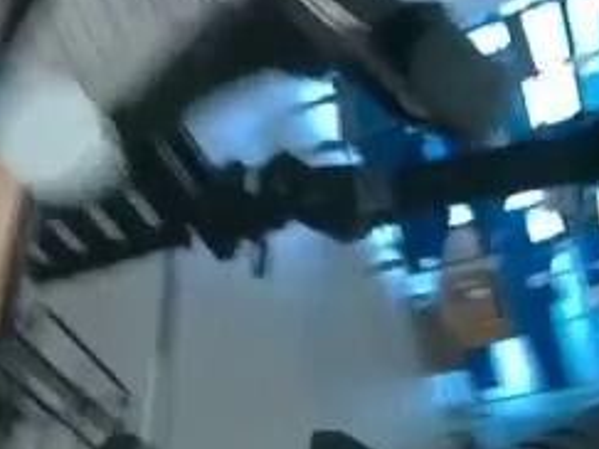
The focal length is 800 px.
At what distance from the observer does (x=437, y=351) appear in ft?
17.150

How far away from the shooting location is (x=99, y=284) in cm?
212.1

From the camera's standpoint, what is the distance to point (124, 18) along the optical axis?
0.428 m

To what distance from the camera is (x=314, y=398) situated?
11.674 feet

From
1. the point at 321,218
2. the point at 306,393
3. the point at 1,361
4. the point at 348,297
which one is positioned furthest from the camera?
the point at 348,297

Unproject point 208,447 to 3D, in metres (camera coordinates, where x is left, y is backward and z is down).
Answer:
(0.285, -2.448, 0.699)

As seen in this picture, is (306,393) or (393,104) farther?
(306,393)

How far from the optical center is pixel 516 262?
5092 mm

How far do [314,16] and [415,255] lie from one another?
5.136 meters

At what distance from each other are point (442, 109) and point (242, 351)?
278.7 cm

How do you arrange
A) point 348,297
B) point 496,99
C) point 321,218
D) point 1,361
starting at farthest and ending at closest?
point 348,297, point 321,218, point 1,361, point 496,99

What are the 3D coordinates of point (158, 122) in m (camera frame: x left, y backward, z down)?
(0.039, -0.222, -0.028)

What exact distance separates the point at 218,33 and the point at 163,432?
2133 mm

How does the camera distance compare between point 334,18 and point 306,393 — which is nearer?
point 334,18

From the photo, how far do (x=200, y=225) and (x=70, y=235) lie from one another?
124 millimetres

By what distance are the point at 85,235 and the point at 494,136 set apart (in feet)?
1.857

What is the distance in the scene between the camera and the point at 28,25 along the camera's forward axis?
0.195 meters

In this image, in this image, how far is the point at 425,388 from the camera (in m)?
5.258

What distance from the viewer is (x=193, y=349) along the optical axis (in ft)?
8.412

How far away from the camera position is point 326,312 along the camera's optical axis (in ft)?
13.395

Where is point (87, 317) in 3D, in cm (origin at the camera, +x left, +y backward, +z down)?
(54.9, -200.6, 23.6)

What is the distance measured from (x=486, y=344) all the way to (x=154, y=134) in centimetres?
506.9
